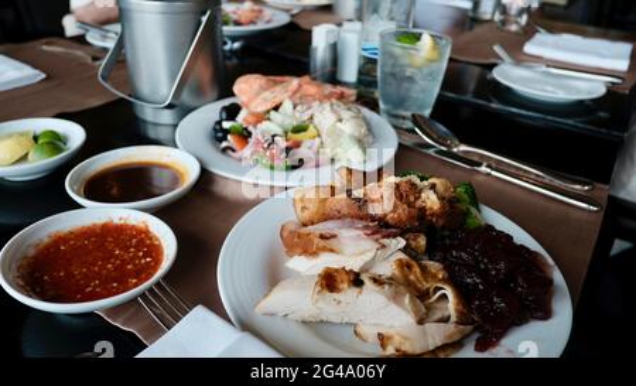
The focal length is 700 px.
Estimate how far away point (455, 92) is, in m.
0.818
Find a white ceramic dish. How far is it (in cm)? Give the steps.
Location: (322, 338)
Edge pixels: (218, 273), (568, 327)
Size in pixels = √((568 - 218)² + (327 - 273)²) = 354 px
True size ≈ 23.6 cm
Distance from the camera = focal length · true size / size in pixels = 700 · 23.6 / 354 = 46.7 cm
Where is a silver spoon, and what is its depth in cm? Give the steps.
Location: (457, 146)
Edge pixels: (413, 122), (590, 190)
Size in pixels = √((590 - 413)² + (190 - 122)²) = 190 px
True size ≈ 19.0 cm
Distance from the camera = focal length · true size / size in pixels = 700 · 19.0 / 190 = 70.0 cm
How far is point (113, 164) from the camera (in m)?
0.613
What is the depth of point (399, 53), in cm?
72.4
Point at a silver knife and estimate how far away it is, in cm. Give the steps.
Location: (503, 176)
Edge pixels: (399, 136), (601, 208)
Size in pixels = √((601 - 399)² + (208 - 136)²) = 214 px
True size ≈ 18.5 cm
Distance from the camera = focal length · true size / size in pixels = 700 · 18.5 / 214 = 60.5 cm
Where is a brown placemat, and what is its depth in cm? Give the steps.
Location: (228, 207)
Edge pixels: (101, 313), (605, 198)
Size in pixels = √((605 - 101)² + (313 - 198)²) = 517 px
True size ≈ 42.2 cm
Distance from the camera = focal length · true size / size in pixels = 700 · 42.2 / 517 = 57.1 cm
